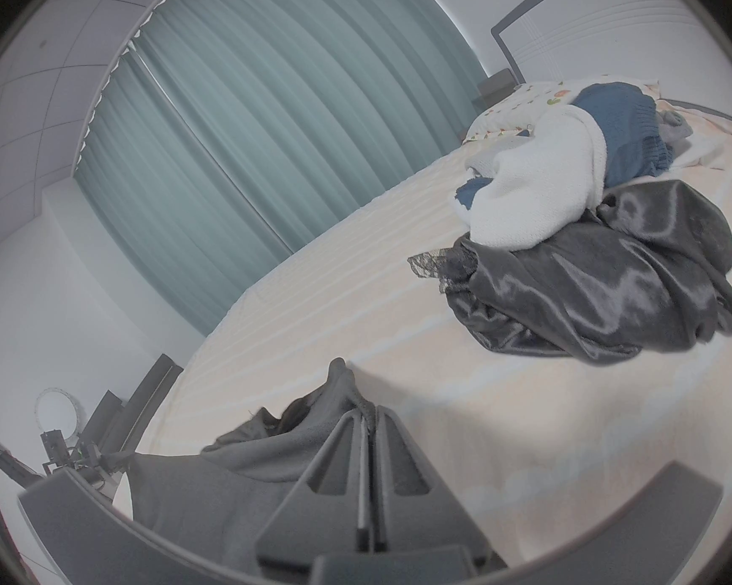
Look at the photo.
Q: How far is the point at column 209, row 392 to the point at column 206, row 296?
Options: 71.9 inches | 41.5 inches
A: 71.9 inches
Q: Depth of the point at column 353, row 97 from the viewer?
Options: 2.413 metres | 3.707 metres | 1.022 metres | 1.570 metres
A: 1.022 metres
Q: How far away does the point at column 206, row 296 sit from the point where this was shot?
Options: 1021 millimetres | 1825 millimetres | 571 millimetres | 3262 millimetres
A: 1825 millimetres
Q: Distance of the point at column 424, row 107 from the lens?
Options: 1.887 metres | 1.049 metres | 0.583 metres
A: 1.049 metres
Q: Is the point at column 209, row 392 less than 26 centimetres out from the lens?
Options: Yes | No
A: No
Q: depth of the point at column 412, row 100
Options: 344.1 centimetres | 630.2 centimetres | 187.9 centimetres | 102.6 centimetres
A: 102.6 centimetres
